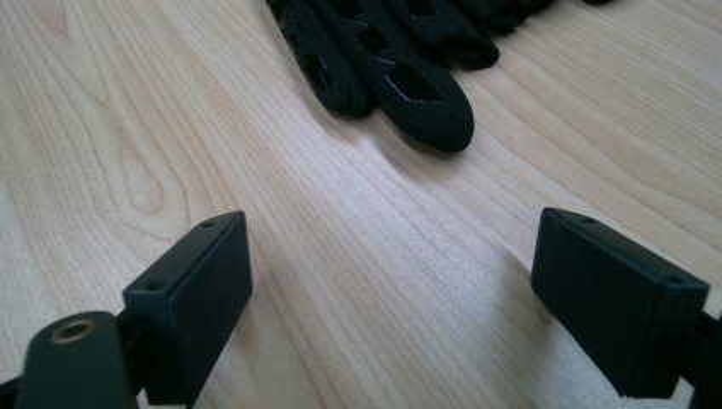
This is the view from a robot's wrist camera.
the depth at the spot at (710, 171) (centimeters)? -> around 12.2 centimeters
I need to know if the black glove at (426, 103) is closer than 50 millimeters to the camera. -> nope
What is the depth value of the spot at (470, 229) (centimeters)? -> around 11.2 centimeters
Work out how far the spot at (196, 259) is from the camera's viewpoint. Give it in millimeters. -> around 67 millimeters
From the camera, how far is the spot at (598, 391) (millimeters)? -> around 92 millimeters
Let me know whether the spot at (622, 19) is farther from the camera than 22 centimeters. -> nope
